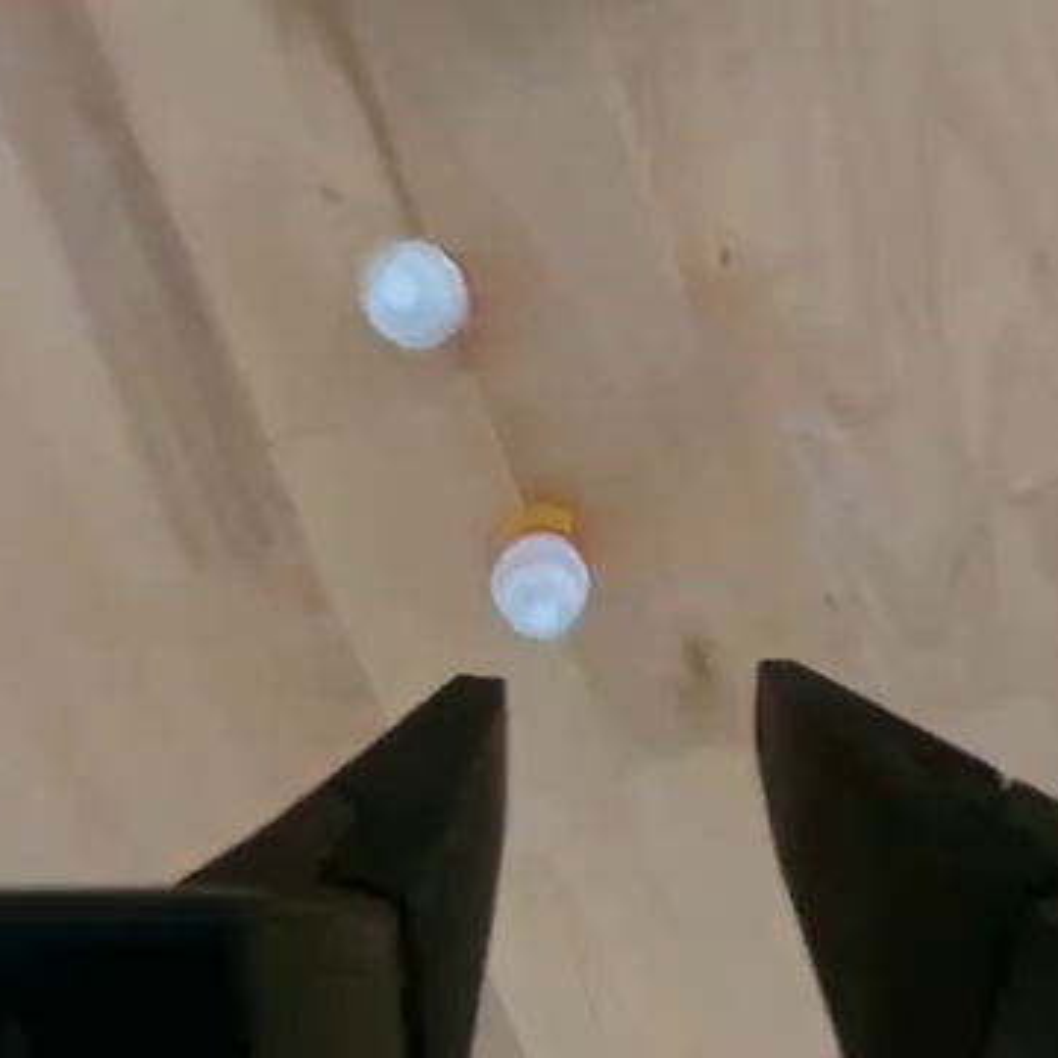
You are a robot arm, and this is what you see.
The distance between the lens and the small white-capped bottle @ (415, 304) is 15.3 centimeters.
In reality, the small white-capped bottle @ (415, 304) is 1.7 centimeters wide.
